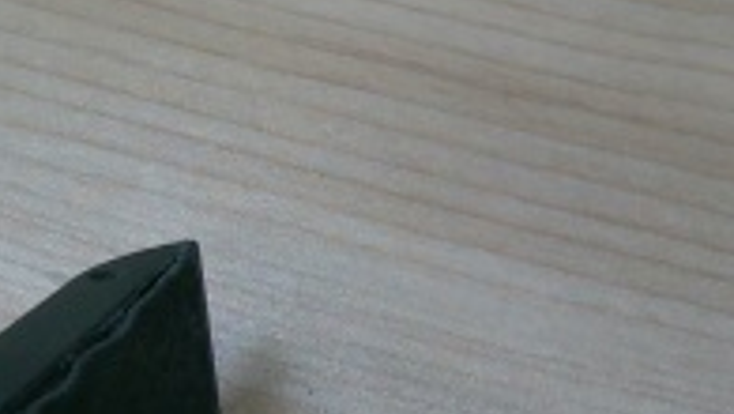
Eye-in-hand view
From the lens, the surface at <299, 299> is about 10.6 centimetres away.
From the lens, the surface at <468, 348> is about 9.9 centimetres away.
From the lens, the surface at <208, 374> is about 8.8 centimetres away.
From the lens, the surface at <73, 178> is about 12.1 centimetres away.
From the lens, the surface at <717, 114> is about 10.8 centimetres away.
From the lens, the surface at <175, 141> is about 12.1 centimetres away.
